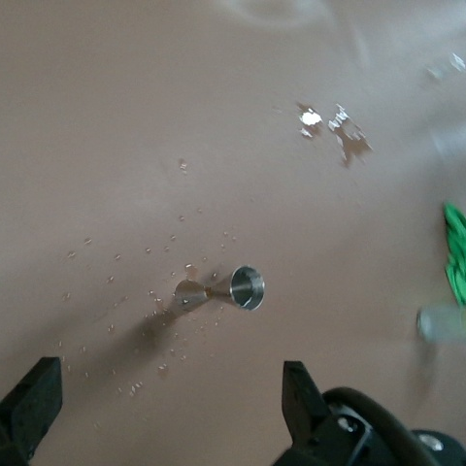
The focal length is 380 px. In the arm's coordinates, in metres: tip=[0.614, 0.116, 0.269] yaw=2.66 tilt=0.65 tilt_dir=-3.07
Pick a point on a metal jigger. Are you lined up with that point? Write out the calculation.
Metal jigger: at (242, 290)
Going straight down, the gripper lands at: (46, 352)
Offset right in the image ≈ 0.173 m
Offset up in the image ≈ 0.059 m
Image right, in the arm's axes = (cos(yaw), sin(yaw)) = (cos(2.66), sin(2.66)) = (-0.886, 0.463)
Image up, in the arm's axes = (-sin(yaw), cos(yaw)) = (-0.463, -0.886)
Move = offset right × image right + offset up × image up = 0.173 × (-0.886, 0.463) + 0.059 × (-0.463, -0.886) = (-0.181, 0.028) m
Target = tip + move = (0.614, 0.116) + (-0.181, 0.028) = (0.433, 0.144) m
Length of the move = √((-0.181)² + 0.028²) = 0.183 m
Lined up (within 0.02 m)? 0.183 ≥ 0.02, so no
